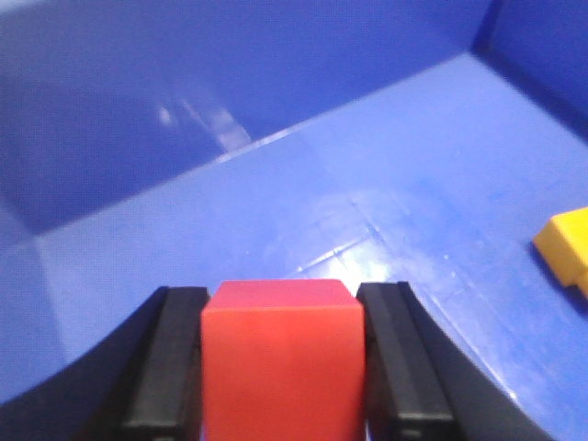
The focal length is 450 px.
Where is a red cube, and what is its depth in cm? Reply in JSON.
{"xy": [280, 354], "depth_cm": 8.9}
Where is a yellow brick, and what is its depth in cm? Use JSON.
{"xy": [568, 246], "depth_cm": 26.6}
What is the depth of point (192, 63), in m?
0.281
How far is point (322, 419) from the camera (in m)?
0.092
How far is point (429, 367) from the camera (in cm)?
8.0
